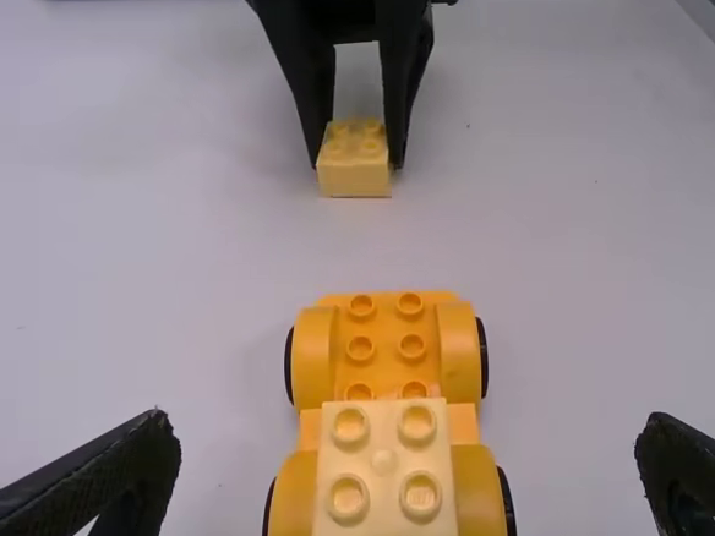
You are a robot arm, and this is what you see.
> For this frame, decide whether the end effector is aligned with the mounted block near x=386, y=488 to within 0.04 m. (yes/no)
yes
